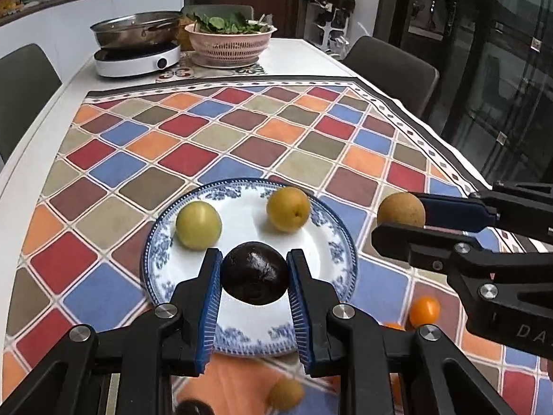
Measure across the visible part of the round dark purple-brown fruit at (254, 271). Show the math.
Real size ≈ 2.6 cm
Endpoints: (254, 241), (254, 305)
Apparent size = 305 - 241 = 64 px
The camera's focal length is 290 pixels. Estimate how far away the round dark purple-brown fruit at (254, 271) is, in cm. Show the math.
Distance from the camera = focal length × real size / apparent size = 290 × 2.6 / 64 = 11.8 cm
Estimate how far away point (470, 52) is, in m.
1.057
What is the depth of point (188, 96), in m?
0.593
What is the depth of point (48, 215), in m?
0.312
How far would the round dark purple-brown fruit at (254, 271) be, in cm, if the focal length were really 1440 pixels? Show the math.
Distance from the camera = focal length × real size / apparent size = 1440 × 2.6 / 64 = 58.5 cm
